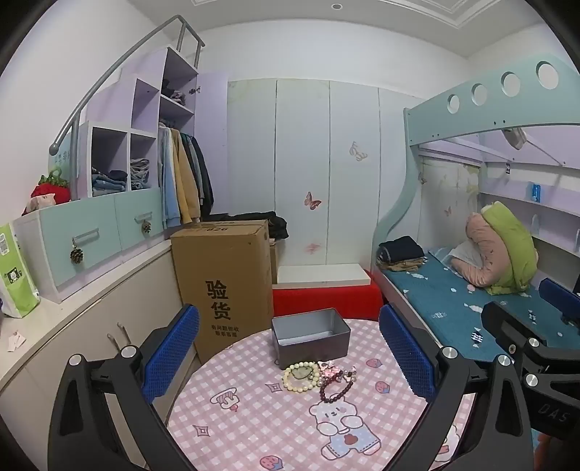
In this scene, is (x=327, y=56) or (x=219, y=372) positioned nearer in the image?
(x=219, y=372)

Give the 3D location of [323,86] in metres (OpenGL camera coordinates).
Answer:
(0.247, 1.218, -1.417)

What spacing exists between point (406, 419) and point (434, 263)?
164.3 centimetres

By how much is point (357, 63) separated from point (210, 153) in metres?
1.414

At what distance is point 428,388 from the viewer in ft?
0.181

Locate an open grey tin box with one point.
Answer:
(312, 337)

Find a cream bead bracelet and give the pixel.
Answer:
(301,377)

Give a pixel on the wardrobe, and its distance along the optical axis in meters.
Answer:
(301, 174), 1.609 meters

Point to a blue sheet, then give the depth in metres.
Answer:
[453,297], 1.063 metres

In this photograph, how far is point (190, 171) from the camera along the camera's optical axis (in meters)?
1.185

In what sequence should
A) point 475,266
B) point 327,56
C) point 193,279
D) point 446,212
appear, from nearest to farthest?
point 193,279
point 475,266
point 327,56
point 446,212

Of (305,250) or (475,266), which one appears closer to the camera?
(475,266)

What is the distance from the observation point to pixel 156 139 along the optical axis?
3.161ft

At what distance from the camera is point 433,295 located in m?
1.116

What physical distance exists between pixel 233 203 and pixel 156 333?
5.444ft

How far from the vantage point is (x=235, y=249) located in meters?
0.974

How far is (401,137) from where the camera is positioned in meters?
1.510

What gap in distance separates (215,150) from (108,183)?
953 millimetres

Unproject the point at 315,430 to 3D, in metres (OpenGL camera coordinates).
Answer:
(0.038, -0.288, -0.252)

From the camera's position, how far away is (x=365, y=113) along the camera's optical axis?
1.469 metres

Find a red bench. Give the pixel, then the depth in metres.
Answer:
[326,301], 1.465 metres

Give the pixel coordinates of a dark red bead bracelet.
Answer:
(335, 391)

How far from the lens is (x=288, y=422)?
271 millimetres
